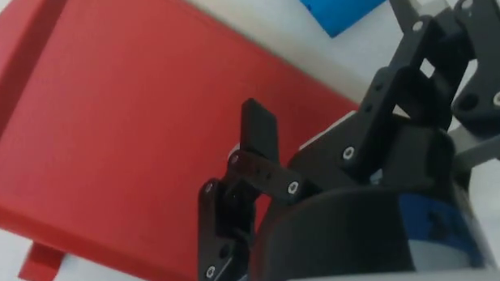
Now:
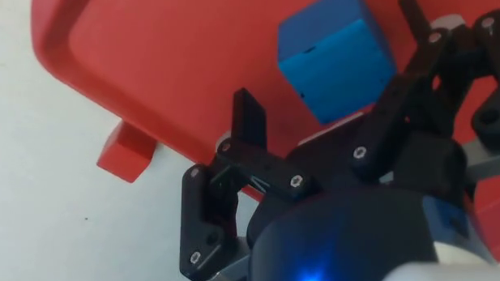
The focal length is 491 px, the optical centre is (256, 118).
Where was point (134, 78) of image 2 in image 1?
[37, 209]
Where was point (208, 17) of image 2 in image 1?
[81, 161]
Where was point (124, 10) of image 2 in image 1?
[17, 166]
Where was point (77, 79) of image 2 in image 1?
out of view
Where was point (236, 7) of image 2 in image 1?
[100, 153]
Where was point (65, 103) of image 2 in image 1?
out of view
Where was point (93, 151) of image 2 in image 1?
[19, 263]
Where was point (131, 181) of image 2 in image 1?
out of view
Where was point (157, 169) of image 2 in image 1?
[73, 269]
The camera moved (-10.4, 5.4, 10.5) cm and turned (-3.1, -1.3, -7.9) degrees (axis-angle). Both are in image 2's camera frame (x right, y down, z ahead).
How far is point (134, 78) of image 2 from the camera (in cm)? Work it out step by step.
In image 1: (37, 209)
Lens distortion: small
With the camera's turn undone = (37, 209) rotated by (3.1, 1.3, 7.9) degrees = (43, 152)
Parallax in x = 43 - 134 = -91 px
Pixels from centre = 43 - 256 = -213 px
Depth = (focal length · move right - pixels from centre · move ahead) / parallax = (491 · (-10.4) - (-213) · 10.5) / (-91) = (-5106.4 - (-2236.5)) / (-91) = -2869.9 / (-91) = 31.5 cm
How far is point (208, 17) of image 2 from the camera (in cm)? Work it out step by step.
In image 1: (81, 161)
Lens distortion: small
With the camera's turn undone = (81, 161) rotated by (3.1, 1.3, 7.9) degrees = (91, 111)
Parallax in x = 91 - 208 = -117 px
Pixels from centre = 91 - 256 = -165 px
Depth = (focal length · move right - pixels from centre · move ahead) / parallax = (491 · (-10.4) - (-165) · 10.5) / (-117) = (-5106.4 - (-1732.5)) / (-117) = -3373.9 / (-117) = 28.8 cm
